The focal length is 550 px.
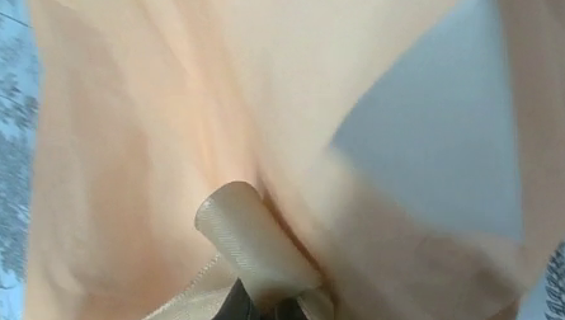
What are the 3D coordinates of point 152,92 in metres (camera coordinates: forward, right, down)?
(0.195, -0.045, -0.023)

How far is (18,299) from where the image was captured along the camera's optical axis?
38.0 cm

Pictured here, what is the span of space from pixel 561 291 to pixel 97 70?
6.65 inches

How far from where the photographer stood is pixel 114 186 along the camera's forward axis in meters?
0.20

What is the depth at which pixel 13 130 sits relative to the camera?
1.239 ft

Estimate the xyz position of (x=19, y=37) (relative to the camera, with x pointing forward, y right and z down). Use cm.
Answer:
(36.6, -17.4, -8.0)

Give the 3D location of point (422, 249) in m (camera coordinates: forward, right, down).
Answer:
(0.137, 0.035, 0.023)

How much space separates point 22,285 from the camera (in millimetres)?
377

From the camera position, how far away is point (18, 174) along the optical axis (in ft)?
1.23

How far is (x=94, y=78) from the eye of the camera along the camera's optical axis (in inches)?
7.93

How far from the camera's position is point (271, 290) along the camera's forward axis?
119 millimetres

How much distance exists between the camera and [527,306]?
0.526 ft

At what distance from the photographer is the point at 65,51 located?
204 mm
